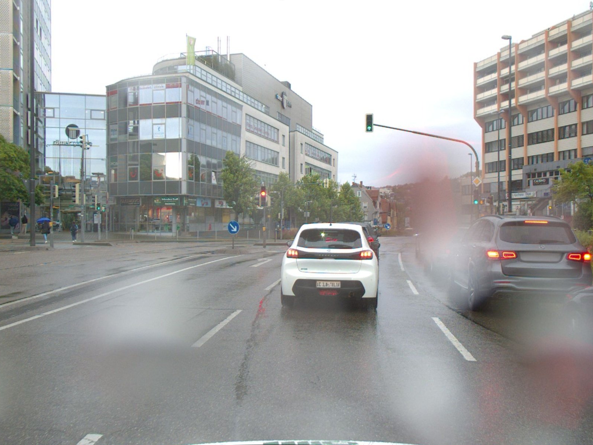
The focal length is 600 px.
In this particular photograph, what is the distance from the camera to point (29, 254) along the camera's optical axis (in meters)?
22.7

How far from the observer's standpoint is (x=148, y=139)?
64.7m

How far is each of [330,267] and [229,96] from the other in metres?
68.4

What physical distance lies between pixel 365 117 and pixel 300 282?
79.7ft

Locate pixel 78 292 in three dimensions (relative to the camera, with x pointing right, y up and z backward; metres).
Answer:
(-4.22, -1.29, -11.50)

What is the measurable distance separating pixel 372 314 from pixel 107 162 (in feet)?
205

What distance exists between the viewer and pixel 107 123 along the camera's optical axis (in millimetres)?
67608

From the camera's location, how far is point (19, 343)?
690 cm

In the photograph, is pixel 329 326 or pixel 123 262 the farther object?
pixel 123 262

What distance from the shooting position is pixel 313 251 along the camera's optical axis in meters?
9.94

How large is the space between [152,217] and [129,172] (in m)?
9.02

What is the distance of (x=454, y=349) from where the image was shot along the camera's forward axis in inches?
285

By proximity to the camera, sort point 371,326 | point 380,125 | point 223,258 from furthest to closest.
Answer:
point 380,125 → point 223,258 → point 371,326

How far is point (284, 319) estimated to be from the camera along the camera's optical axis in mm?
9122

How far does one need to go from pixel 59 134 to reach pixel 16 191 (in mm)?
24853

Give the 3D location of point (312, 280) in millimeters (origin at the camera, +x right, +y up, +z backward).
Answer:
(264, -908, -9890)

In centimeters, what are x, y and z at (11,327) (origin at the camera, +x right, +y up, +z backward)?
(-385, -135, -800)

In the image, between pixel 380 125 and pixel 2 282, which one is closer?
pixel 2 282

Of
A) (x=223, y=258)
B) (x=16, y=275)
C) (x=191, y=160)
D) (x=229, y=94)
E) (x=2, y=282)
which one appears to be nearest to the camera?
(x=2, y=282)

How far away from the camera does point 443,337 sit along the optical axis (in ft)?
26.8

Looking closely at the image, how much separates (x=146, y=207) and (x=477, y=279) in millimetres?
71271

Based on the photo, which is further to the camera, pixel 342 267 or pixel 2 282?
pixel 2 282

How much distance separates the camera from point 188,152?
63.6m
